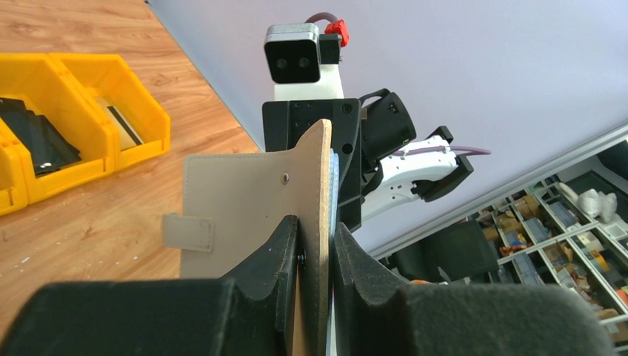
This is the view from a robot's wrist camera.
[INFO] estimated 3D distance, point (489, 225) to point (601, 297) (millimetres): 2291
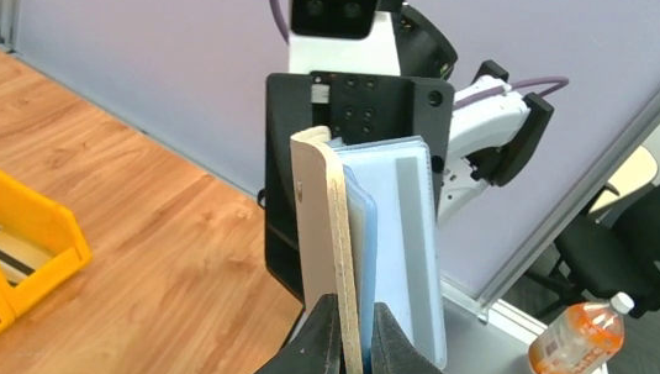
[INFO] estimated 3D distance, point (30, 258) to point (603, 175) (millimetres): 817
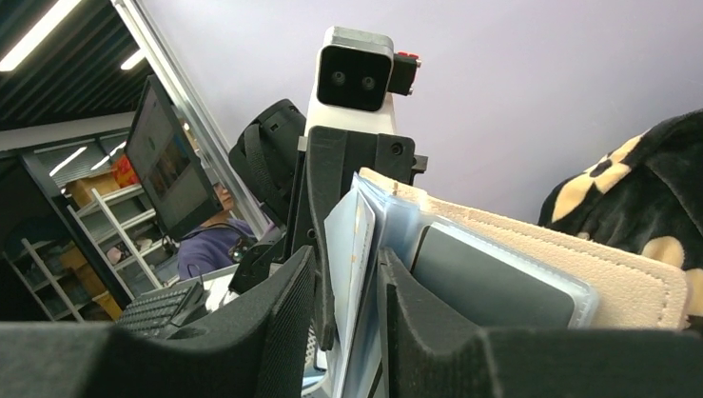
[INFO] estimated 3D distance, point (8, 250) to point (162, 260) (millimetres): 1333
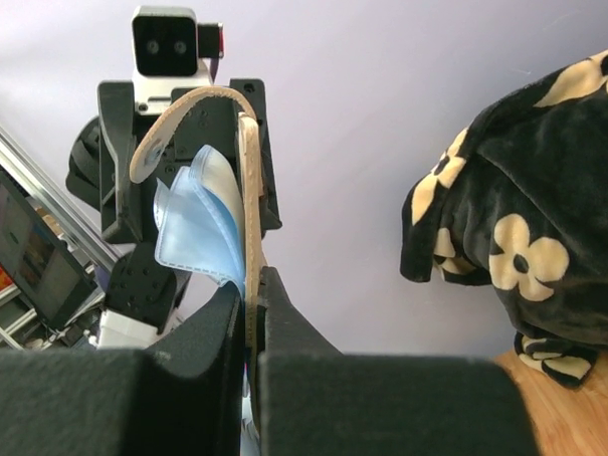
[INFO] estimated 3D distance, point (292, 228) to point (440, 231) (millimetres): 228
